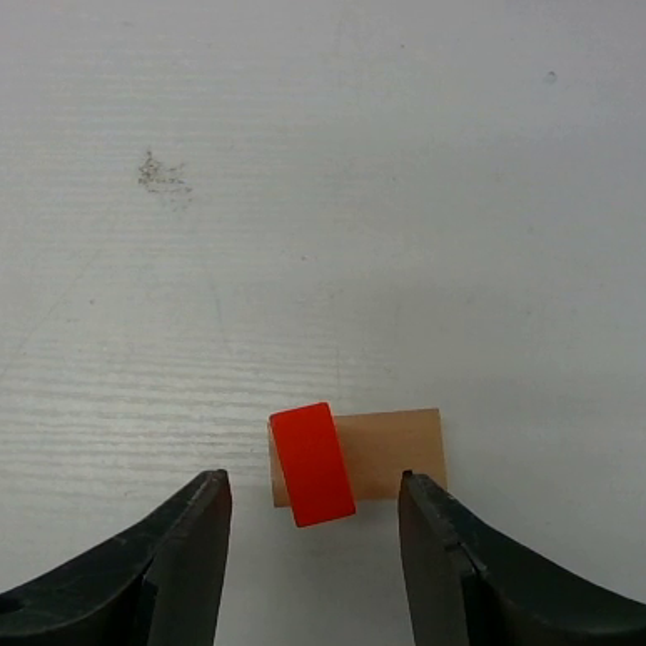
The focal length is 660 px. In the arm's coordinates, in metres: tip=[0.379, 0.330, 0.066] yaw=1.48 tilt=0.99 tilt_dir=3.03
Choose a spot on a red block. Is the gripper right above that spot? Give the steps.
Red block: at (304, 431)
Going straight down, the gripper lands at: (311, 488)
Gap right in the picture ~ -0.001 m
Gap up in the picture ~ 0.012 m
Picture right, in the arm's axes = (cos(yaw), sin(yaw)) = (cos(1.48), sin(1.48)) = (0.091, 0.996)
Picture up, in the arm's axes = (-sin(yaw), cos(yaw)) = (-0.996, 0.091)
Move = gap right * picture right + gap up * picture up = -0.001 * (0.091, 0.996) + 0.012 * (-0.996, 0.091) = (-0.012, 0.000) m
Target = tip + move = (0.379, 0.330) + (-0.012, 0.000) = (0.367, 0.330) m
Distance to move = sqrt((-0.012)**2 + 0.000**2) = 0.012 m
Lined up (within 0.02 m)? 0.012 < 0.02, so yes
